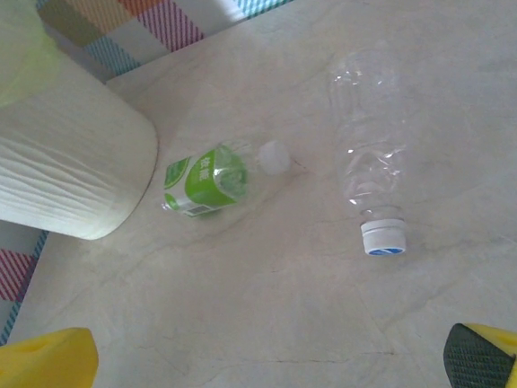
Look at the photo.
**Question:** If the crushed green-labelled bottle @ (206, 182) is struck on the side facing toward the white cap @ (383, 236), which way does it get knocked from the camera's view, left or right?
**Answer:** Left.

**Question:** If the white cap @ (383, 236) is going to bump into the crushed green-labelled bottle @ (206, 182) by moving sideways, it has to move which way in the picture, left or right?
**Answer:** Left.

